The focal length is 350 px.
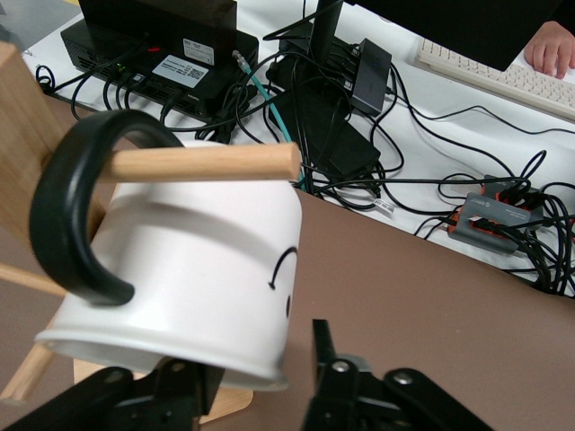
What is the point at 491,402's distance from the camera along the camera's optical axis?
389 millimetres

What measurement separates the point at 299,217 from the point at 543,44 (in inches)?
36.79

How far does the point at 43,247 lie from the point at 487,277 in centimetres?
51.2

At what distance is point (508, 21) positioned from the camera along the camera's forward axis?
455mm

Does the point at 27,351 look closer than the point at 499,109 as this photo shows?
Yes

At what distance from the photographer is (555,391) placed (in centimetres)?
40.6

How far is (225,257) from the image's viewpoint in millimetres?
123

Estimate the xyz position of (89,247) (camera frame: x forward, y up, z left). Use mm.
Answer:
(92, -8, 54)

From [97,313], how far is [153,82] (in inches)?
20.01

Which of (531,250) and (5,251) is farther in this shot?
(531,250)

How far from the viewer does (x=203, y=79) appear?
530mm

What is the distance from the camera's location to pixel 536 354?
0.426m

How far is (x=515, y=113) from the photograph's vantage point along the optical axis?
27.06 inches

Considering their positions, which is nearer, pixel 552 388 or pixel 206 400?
pixel 206 400

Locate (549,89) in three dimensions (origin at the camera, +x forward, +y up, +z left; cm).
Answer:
(71.1, 26.8, -53.3)

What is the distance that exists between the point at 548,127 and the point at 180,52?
27.57 inches

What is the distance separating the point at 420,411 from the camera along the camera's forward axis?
0.094 metres

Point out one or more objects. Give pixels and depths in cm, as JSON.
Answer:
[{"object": "cup", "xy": [189, 260], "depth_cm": 11.7}]
